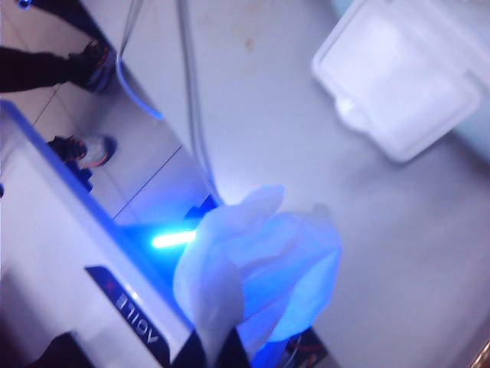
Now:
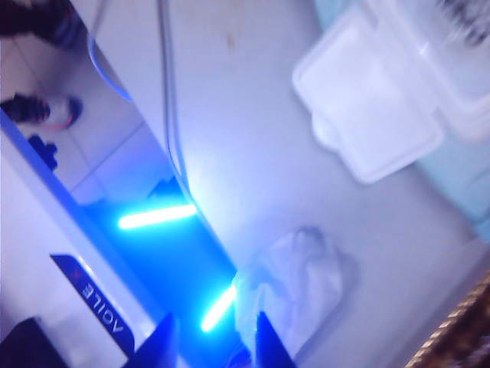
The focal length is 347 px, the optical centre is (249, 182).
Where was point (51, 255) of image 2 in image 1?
[85, 267]
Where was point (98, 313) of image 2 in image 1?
[132, 324]
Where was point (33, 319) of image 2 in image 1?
[69, 333]
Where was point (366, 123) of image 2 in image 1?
[392, 96]
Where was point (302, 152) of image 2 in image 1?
[329, 139]
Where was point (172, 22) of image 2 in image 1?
[195, 30]
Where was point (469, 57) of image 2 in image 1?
out of view
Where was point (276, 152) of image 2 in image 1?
[301, 143]
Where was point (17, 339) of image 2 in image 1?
[53, 355]
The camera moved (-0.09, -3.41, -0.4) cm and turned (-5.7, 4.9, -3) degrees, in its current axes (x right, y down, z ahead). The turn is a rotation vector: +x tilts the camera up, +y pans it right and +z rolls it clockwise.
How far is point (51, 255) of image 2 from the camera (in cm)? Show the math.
In image 1: (85, 267)
Lens distortion: small
With the camera's turn undone = (85, 267) rotated by (5.7, -4.9, 3) degrees = (47, 225)
Disparity in y = 225 - 255 = -30 px
Pixels from centre = 225 - 182 = 43 px
Depth = (focal length × move down - pixels from centre × move ahead) / disparity = (347 × (-3.41) - 43 × (-0.4)) / (-30) = (-1183.27 - (-17.2)) / (-30) = -1166.07 / (-30) = 38.9 cm
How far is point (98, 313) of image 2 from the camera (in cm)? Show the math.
In image 1: (132, 324)
Lens distortion: small
With the camera's turn undone = (132, 324) rotated by (5.7, -4.9, 3) degrees = (96, 282)
Disparity in y = 282 - 313 = -31 px
Pixels from centre = 282 - 182 = 100 px
Depth = (focal length × move down - pixels from centre × move ahead) / disparity = (347 × (-3.41) - 100 × (-0.4)) / (-31) = (-1183.27 - (-40)) / (-31) = -1143.27 / (-31) = 36.9 cm
